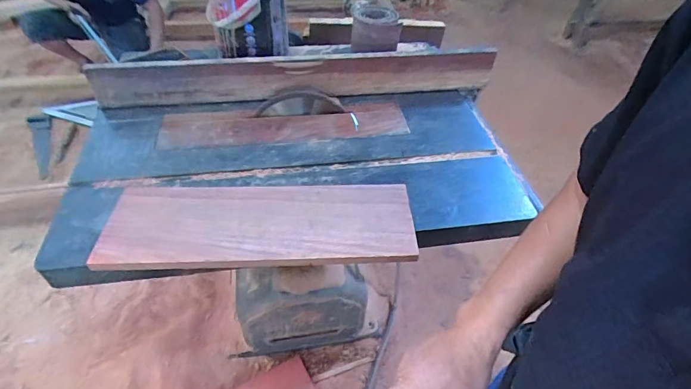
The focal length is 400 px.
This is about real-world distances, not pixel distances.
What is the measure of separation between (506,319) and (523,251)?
7.9 cm

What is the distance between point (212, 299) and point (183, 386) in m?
0.323

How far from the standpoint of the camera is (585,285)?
0.295 metres

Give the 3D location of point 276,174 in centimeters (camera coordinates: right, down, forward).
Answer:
(-12.7, -3.7, 74.0)

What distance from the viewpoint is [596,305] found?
0.276 m

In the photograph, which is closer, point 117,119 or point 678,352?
point 678,352

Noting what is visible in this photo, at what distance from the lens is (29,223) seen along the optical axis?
5.165ft

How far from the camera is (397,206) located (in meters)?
0.676

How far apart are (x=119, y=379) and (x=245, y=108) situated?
0.951 metres

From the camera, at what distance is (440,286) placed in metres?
1.534

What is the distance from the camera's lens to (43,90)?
2330 mm

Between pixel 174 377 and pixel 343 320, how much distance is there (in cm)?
52.5

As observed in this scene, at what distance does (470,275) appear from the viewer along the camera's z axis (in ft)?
5.120

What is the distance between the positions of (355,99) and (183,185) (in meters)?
0.427

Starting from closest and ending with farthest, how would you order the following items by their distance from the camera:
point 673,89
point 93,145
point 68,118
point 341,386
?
point 673,89
point 93,145
point 341,386
point 68,118

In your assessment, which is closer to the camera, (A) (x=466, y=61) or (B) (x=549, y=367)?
(B) (x=549, y=367)

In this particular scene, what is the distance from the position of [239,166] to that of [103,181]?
0.234m

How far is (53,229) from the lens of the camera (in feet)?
2.079

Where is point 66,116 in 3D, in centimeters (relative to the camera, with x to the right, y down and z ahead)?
(-143.7, -40.3, 207.1)

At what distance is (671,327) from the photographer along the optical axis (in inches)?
8.22

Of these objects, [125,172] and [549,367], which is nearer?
[549,367]

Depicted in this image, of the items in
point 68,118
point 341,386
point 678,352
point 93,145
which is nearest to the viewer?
point 678,352

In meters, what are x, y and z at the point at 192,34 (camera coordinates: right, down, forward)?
(-0.982, -1.028, 2.586)
